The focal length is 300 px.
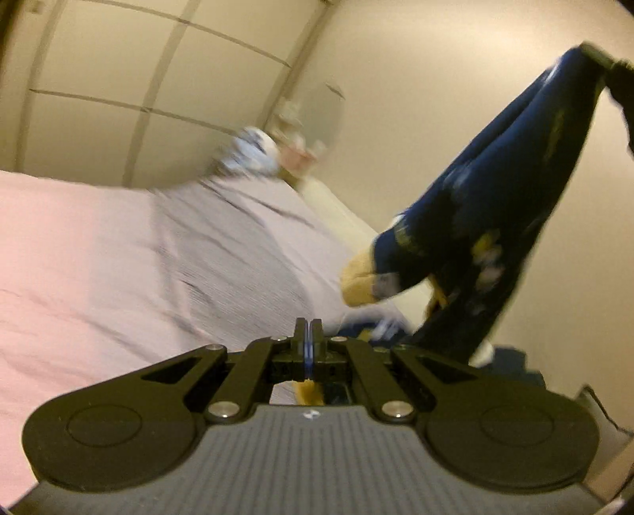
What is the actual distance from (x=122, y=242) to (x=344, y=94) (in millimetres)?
1325

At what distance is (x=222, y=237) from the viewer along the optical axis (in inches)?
33.53

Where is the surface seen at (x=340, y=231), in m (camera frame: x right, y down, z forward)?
(0.102, -0.103, 1.173)

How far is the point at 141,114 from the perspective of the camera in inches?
55.35

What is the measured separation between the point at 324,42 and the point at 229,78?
26.62 inches

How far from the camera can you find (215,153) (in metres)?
1.823

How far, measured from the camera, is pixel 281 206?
1.033 metres

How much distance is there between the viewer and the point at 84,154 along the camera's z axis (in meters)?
1.306

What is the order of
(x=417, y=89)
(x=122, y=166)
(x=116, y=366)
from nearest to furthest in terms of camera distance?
(x=116, y=366)
(x=417, y=89)
(x=122, y=166)

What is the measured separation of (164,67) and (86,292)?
4.857 ft

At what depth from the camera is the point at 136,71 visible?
123.5 cm

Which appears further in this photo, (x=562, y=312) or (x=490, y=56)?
(x=490, y=56)

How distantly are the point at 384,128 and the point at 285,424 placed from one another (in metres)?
1.383

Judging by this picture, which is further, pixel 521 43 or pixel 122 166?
pixel 122 166

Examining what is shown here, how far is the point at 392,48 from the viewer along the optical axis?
1228mm

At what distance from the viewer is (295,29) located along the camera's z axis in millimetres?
1589

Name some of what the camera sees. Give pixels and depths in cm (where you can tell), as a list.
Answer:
- bed [99,254]: 65.5 cm
- dark blue garment [495,222]

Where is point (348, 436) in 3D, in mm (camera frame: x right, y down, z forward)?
(7, 38, 55)
